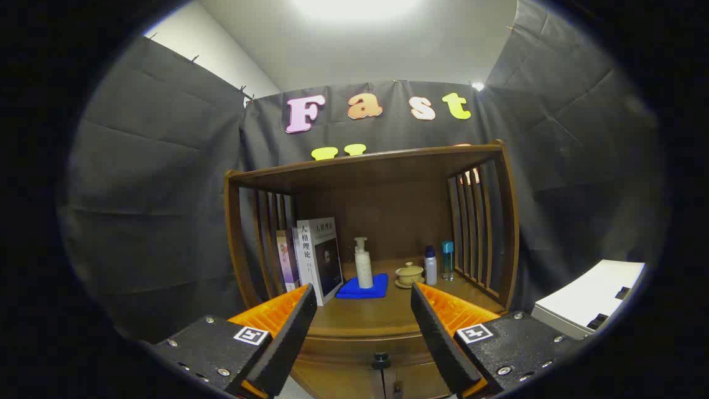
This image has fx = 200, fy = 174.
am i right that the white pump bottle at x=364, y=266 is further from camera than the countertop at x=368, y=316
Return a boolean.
true
